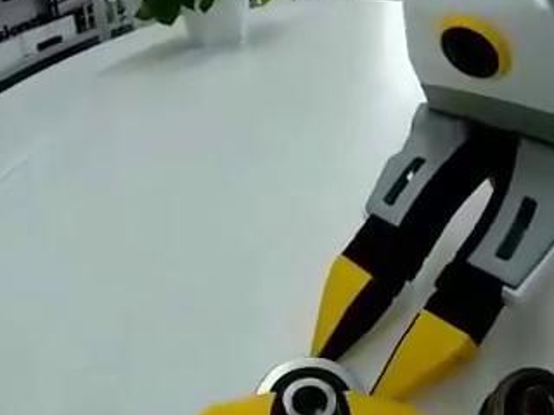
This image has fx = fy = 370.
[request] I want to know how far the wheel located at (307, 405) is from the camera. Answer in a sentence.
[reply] From the lens, the wheel located at (307, 405) is about 0.124 meters away.
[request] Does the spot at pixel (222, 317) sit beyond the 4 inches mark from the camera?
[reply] yes
